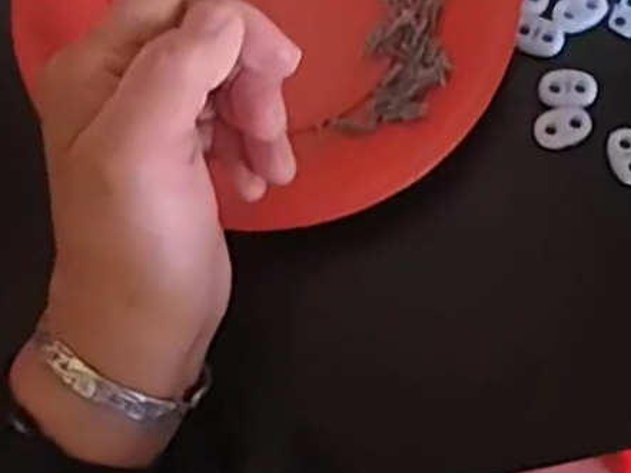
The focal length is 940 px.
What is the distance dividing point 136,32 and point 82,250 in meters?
0.064

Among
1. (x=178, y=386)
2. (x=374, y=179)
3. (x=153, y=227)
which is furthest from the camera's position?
(x=374, y=179)

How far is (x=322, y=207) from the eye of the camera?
1.141ft

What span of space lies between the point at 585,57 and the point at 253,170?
0.153 metres

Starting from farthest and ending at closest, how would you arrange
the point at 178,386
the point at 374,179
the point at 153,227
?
the point at 374,179 → the point at 178,386 → the point at 153,227

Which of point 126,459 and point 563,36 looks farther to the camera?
point 563,36

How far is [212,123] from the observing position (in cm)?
32.0

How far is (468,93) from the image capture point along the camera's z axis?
1.167 ft

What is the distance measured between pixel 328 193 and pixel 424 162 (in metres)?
0.038

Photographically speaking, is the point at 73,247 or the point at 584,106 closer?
the point at 73,247

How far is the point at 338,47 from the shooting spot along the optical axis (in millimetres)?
387

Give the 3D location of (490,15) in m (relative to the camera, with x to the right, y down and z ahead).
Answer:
(0.068, -0.086, 0.359)

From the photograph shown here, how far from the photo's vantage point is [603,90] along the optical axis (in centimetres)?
37.4

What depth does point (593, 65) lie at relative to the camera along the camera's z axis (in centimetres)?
37.4

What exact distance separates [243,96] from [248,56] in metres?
0.017

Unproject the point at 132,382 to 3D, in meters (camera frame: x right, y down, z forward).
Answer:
(-0.052, 0.041, 0.272)

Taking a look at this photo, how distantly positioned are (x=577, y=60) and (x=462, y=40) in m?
0.050

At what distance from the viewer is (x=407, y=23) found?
0.383 m

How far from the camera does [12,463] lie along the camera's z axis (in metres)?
0.281

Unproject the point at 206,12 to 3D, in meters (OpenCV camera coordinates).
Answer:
(-0.031, -0.064, 0.269)

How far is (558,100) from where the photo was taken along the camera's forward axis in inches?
14.40

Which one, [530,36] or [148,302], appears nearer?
[148,302]

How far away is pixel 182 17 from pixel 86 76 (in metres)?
0.033
